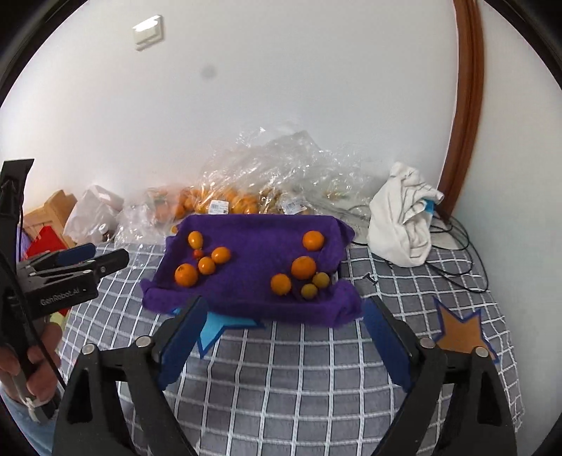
Out of the spot at pixel (268, 132) and the white towel @ (404, 224), the one further from the camera is the spot at pixel (268, 132).
The photo places the grey checked tablecloth @ (299, 372) at a depth of two hundred fifty-two millimetres.
Relative to the camera, the purple cloth @ (256, 242) sits at a depth of four hundred thirty-three millimetres.
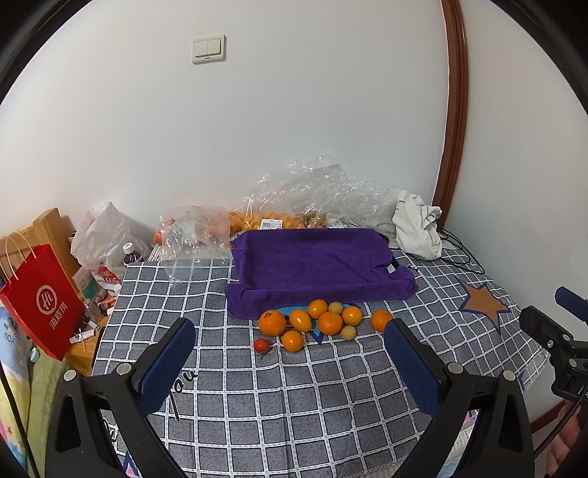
Out of the small red fruit @ (261, 346) and the purple towel @ (316, 265), the one further from the camera is the purple towel.
The photo places the spot at pixel (208, 336) at a depth of three hundred twenty-seven millimetres.
Relative to the camera, the spot at pixel (433, 190) sits at a depth of seven hundred twelve millimetres.
